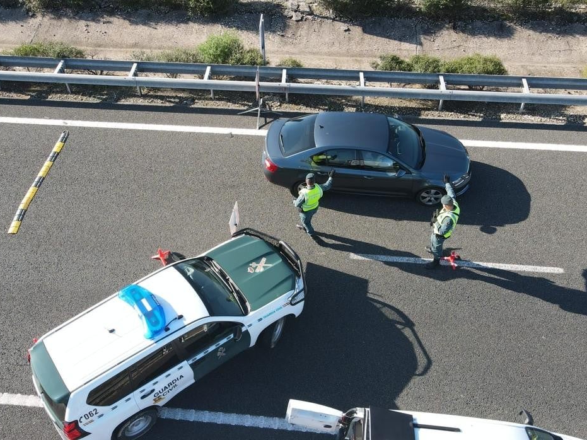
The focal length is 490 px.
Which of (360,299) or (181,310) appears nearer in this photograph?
(181,310)

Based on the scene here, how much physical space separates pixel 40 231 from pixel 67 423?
14.6 ft

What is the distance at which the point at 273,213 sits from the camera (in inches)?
376

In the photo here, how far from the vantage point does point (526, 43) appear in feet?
44.4

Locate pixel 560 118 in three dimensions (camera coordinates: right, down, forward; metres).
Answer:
(6.10, -2.33, 11.56)

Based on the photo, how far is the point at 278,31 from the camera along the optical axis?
45.6 feet

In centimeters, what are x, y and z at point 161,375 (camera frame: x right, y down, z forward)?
(-173, 204, 642)

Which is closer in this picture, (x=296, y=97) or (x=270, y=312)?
(x=270, y=312)

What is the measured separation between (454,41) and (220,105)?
22.0 ft

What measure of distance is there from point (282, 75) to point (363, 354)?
687 cm

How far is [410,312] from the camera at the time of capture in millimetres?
8246

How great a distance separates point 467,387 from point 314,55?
9328 millimetres

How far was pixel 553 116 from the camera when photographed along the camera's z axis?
11.6 metres

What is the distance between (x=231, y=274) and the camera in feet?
24.3

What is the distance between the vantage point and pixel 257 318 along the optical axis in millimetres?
7063

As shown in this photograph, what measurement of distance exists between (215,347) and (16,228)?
505 centimetres

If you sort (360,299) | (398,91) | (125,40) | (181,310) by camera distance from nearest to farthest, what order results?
(181,310) < (360,299) < (398,91) < (125,40)

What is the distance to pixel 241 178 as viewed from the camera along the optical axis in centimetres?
1011

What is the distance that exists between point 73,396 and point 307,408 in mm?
2857

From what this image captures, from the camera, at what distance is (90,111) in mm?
11516

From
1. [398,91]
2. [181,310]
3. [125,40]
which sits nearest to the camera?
[181,310]

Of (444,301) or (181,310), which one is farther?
(444,301)

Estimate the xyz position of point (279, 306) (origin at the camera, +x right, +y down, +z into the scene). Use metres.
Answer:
(-0.21, 1.27, 7.27)
